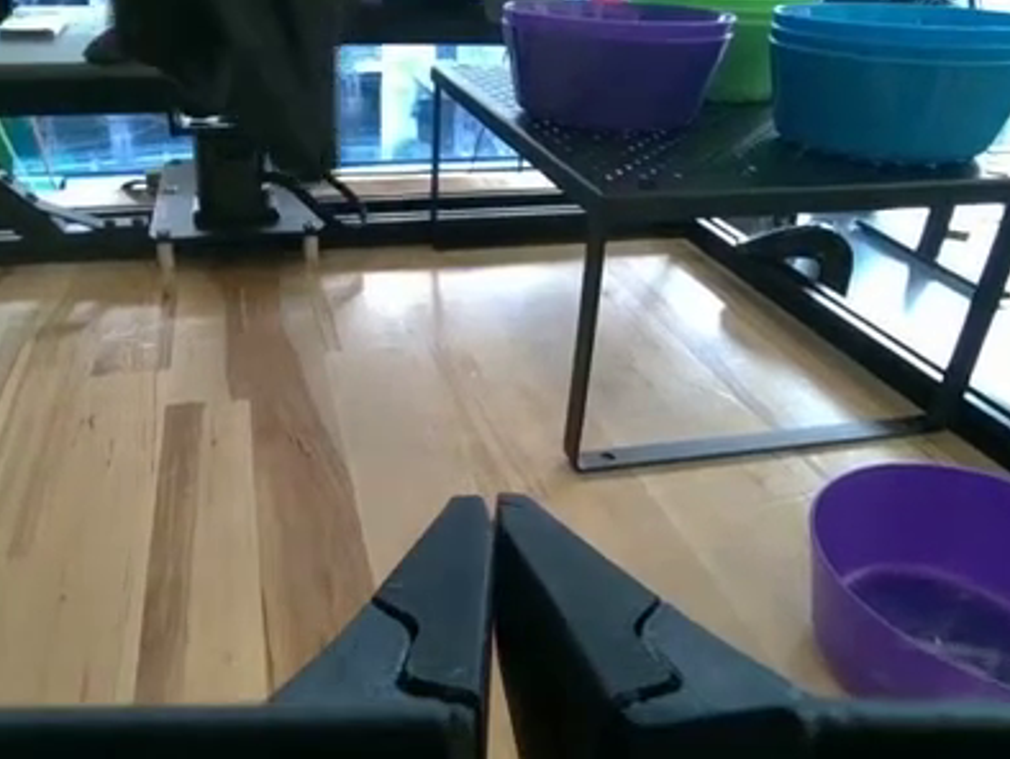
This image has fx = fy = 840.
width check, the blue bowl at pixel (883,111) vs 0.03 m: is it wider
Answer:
yes
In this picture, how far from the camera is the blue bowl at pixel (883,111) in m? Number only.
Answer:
0.363
